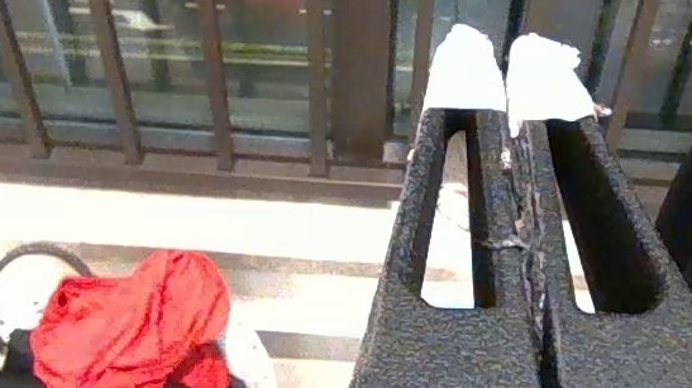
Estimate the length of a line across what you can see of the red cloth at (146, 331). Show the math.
Actual span ≈ 20.5 cm
Opposite edges: (33, 353), (227, 317)
Span in the image = √((227 - 33)² + (353 - 317)²) = 197 px
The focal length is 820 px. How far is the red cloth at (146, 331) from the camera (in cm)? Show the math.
Distance from the camera = focal length × actual span / span in the image = 820 × 20.5 / 197 = 85.3 cm
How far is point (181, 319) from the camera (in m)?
0.897
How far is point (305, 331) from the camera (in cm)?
121.8
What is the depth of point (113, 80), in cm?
110.8
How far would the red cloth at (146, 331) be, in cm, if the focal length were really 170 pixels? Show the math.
Distance from the camera = focal length × actual span / span in the image = 170 × 20.5 / 197 = 17.7 cm
